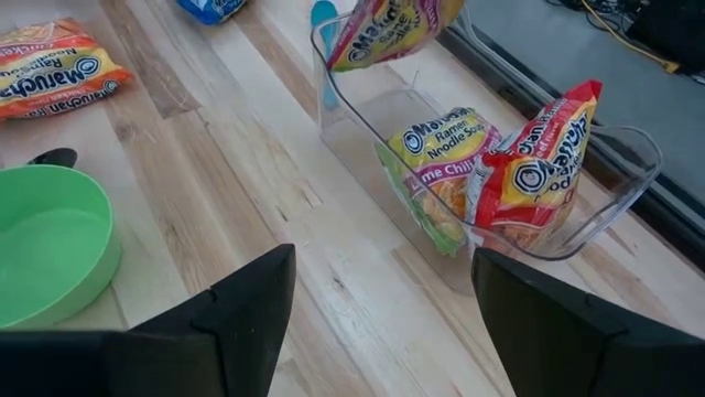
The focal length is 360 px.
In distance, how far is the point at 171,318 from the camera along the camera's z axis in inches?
2.43

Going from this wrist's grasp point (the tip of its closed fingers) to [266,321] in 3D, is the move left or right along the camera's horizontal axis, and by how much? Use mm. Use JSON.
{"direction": "left", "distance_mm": 30}

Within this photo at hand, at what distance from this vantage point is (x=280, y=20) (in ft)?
1.53

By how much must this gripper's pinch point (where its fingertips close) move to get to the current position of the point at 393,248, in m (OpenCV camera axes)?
(0.025, 0.023, 0.203)

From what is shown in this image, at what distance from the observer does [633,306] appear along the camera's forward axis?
0.31 meters

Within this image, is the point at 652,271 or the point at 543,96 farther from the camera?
the point at 543,96

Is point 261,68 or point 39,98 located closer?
point 39,98

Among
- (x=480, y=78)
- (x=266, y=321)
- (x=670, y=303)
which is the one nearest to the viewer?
(x=266, y=321)

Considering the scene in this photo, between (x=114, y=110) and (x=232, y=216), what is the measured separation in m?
0.18

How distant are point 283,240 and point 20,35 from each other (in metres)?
0.33

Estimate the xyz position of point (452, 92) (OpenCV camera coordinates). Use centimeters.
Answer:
(12.1, -13.2, 43.2)

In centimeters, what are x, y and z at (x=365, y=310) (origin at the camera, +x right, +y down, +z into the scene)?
(1.0, 8.6, 28.1)

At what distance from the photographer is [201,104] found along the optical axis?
373mm

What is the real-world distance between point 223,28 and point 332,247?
1.063ft

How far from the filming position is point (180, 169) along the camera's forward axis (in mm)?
329

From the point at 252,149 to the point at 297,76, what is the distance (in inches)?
4.64

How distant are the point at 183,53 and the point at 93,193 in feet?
0.72

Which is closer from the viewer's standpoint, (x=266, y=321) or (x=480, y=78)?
(x=266, y=321)

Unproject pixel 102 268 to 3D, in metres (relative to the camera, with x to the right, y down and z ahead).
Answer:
(-0.171, 0.046, 0.243)

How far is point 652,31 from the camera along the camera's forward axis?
2.14 m

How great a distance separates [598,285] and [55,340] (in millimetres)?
382

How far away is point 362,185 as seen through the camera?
1.127ft

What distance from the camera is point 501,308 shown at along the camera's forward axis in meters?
0.09

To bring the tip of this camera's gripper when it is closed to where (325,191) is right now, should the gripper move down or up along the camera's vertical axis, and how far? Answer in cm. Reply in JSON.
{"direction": "up", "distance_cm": 2.8}

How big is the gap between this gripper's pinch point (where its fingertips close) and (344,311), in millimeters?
183

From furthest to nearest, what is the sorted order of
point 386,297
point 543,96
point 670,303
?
point 543,96 > point 670,303 > point 386,297

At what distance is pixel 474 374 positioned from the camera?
0.27 meters
